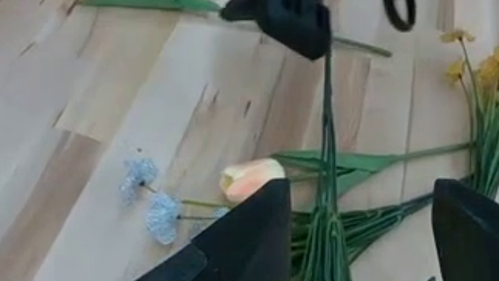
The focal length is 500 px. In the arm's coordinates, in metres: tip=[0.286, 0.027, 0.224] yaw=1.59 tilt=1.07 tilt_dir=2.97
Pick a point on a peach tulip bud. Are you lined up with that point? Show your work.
Peach tulip bud: pixel (244, 176)
Spot straight below the gripper: below the picture
Gap right in the picture: about 0.004 m
Gap up in the picture: about 0.128 m
Picture right, in the arm's axes = (cos(yaw), sin(yaw)) = (cos(1.59), sin(1.59)) = (-0.019, 1.000)
Picture up, in the arm's axes = (-sin(yaw), cos(yaw)) = (-1.000, -0.019)
Move = gap right * picture right + gap up * picture up = 0.004 * (-0.019, 1.000) + 0.128 * (-1.000, -0.019) = (-0.128, 0.002) m
New position = tip + move = (0.286, 0.027) + (-0.128, 0.002) = (0.158, 0.029) m
Length of the move = sqrt((-0.128)^2 + 0.002^2) = 0.128 m
Lined up (within 0.02 m)? 0.128 >= 0.02, so no
